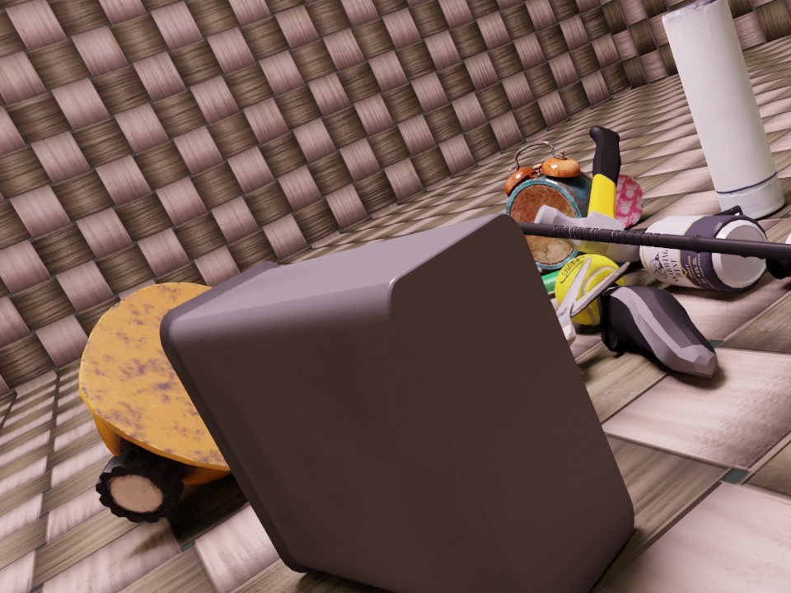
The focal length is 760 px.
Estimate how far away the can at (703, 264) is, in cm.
67.2
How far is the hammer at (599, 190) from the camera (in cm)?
84.0
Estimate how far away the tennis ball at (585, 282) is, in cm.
69.9
